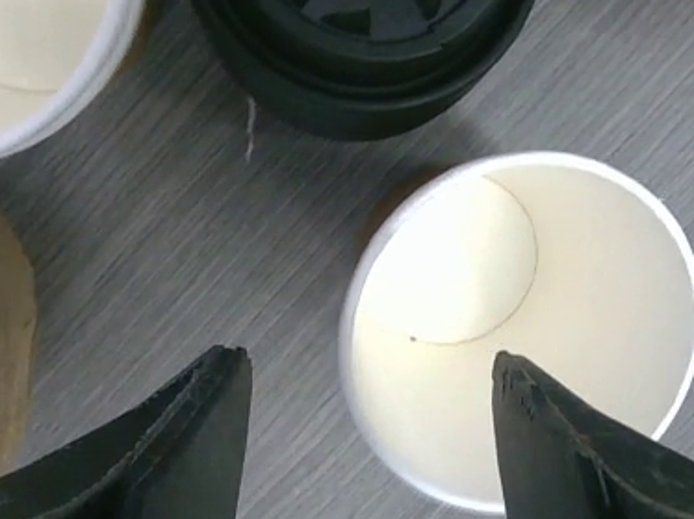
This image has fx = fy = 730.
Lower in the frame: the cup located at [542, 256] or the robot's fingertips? the robot's fingertips
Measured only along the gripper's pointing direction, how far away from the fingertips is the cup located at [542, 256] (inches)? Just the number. 3.3
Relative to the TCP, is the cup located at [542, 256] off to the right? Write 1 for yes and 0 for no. 1
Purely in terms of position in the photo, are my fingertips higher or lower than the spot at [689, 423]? higher
